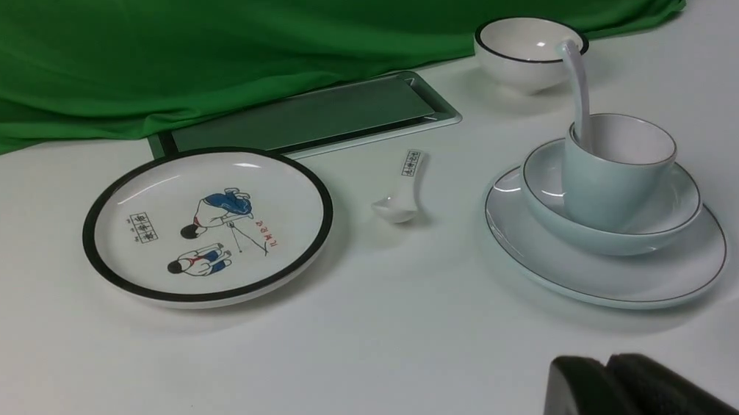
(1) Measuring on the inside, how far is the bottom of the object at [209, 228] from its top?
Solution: 0.7in.
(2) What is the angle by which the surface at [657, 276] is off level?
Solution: 3°.
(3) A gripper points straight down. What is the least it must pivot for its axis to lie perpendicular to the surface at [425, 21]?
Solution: 88°.
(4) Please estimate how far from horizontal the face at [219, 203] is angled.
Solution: 1°.
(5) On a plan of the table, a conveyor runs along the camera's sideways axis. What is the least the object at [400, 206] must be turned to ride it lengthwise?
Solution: 79°.
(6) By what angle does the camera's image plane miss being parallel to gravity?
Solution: 38°.
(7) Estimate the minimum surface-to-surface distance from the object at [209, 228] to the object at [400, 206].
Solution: 1.3in.
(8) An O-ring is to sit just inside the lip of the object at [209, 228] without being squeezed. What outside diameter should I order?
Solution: 6.9in.
